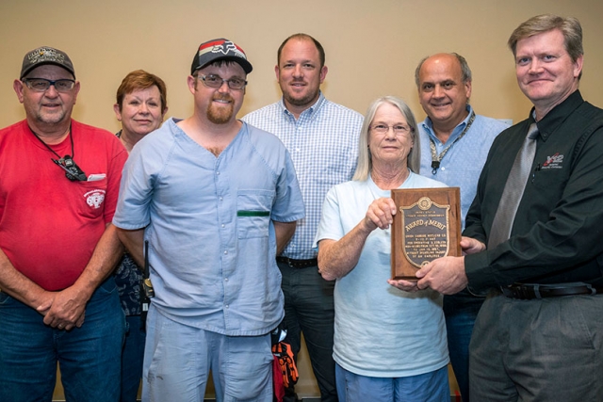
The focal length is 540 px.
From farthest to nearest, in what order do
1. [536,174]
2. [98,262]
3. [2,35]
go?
[2,35]
[98,262]
[536,174]

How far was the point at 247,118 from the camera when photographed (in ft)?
10.8

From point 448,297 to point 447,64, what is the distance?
1.28 meters

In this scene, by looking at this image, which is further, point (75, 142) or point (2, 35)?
point (2, 35)

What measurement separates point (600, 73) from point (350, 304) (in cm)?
305

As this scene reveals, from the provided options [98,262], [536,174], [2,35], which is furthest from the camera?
[2,35]

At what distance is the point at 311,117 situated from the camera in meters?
3.14

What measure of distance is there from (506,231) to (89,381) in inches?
76.8

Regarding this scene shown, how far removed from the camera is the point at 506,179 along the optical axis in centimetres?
217

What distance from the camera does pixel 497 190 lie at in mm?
2193

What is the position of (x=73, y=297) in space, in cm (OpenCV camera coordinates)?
(-101, 43, 239)

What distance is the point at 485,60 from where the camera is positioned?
4023 mm

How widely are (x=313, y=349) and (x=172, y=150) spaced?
1.39 metres

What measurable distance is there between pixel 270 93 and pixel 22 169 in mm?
2061

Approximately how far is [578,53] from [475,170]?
33.8 inches

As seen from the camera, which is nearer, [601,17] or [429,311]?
[429,311]

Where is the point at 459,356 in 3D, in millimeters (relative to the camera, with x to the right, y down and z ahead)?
(799, 787, 2736)

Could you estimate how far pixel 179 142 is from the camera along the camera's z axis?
2.30 m

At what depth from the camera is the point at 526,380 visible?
1.91 meters

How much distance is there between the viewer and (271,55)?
13.2 ft

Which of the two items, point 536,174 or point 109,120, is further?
point 109,120

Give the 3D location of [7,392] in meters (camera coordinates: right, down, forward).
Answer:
(-1.30, 0.84, 2.39)

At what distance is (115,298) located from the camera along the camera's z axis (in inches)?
104
